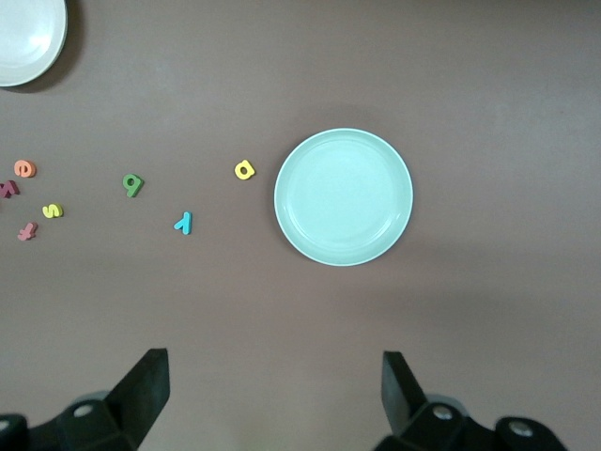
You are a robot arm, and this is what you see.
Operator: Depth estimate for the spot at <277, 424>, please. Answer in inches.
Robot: 24.6 in, roughly.
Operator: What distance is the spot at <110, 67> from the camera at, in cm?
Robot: I'd say 51.7 cm.
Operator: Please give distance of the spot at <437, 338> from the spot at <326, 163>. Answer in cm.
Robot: 33.5 cm
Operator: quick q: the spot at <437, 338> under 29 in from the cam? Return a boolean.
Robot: True
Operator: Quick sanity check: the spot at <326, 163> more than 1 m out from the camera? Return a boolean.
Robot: False
